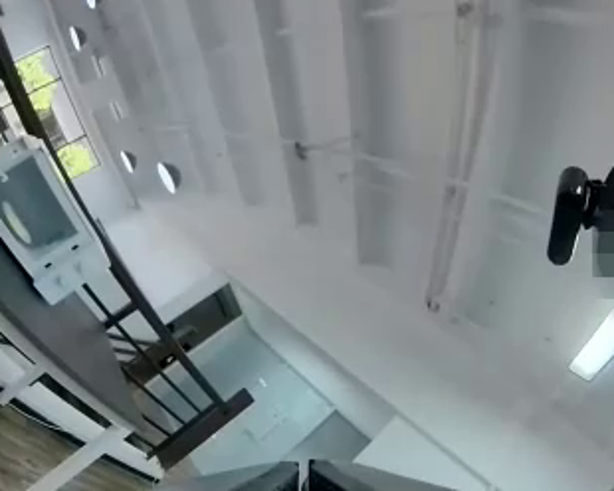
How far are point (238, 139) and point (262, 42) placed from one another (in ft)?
6.006

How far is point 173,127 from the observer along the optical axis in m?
6.455

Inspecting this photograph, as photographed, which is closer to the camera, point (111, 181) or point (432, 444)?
point (432, 444)

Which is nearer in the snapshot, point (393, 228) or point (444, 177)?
point (444, 177)

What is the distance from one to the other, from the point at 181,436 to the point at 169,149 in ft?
21.457

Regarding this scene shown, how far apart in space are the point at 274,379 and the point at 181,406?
176.9cm

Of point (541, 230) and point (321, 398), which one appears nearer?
point (541, 230)

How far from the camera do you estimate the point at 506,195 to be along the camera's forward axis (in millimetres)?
2338

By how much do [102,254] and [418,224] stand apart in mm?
3094

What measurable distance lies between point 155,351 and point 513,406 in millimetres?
4301

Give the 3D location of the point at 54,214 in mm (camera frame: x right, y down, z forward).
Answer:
(-828, -141, 845)

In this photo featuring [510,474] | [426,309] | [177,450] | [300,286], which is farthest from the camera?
[300,286]

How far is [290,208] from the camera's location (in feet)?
16.918

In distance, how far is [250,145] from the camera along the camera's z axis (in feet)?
17.015

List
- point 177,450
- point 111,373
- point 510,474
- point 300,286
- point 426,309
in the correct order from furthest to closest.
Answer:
point 300,286 → point 426,309 → point 177,450 → point 510,474 → point 111,373

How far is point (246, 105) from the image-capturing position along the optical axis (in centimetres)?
477.1

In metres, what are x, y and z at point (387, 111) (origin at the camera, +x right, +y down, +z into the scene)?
(0.816, -1.411, 3.076)

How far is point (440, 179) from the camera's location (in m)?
2.668

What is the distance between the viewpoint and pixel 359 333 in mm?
3316

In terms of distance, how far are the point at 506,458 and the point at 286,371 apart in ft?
13.245

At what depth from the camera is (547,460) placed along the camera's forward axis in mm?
1775

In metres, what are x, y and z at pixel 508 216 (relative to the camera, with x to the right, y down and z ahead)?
(1.739, -0.316, 2.387)

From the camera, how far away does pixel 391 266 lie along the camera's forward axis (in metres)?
3.991
